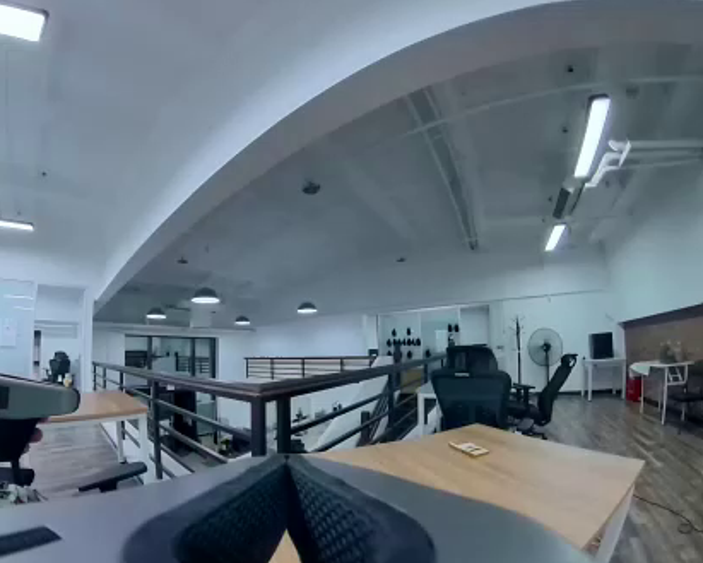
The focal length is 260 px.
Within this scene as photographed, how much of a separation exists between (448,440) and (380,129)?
3005 mm

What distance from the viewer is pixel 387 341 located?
5.628m

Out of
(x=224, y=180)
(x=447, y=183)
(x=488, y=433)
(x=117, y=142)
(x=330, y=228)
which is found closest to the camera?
(x=488, y=433)

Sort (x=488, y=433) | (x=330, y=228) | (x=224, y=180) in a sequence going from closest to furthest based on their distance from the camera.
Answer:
(x=488, y=433) → (x=224, y=180) → (x=330, y=228)

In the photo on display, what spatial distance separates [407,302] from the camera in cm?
550.1

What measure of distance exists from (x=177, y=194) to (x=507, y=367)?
19.724ft

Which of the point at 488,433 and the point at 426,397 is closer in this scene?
the point at 488,433

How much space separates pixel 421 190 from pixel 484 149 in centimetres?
109.6

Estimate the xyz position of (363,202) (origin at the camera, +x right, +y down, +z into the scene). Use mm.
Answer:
(208, -1249, 4180)

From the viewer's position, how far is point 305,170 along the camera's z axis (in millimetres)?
3345

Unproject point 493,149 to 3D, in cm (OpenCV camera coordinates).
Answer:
(177.6, -163.9, 306.0)

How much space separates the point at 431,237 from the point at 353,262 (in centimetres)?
181.6

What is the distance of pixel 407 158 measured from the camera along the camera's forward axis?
329.2cm

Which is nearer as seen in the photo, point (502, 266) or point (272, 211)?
point (272, 211)

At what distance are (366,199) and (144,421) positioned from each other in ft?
13.069

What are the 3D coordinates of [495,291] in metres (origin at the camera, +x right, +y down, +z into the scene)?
(2.865, 0.132, 5.069)

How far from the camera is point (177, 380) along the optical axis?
4.184 feet

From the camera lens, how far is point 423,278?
556.9 centimetres

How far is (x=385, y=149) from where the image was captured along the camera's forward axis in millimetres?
3130

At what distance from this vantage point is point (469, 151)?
312.2 cm

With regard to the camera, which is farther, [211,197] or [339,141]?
[339,141]

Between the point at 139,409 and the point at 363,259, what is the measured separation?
210.43 inches

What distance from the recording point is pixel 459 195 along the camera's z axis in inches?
157.55
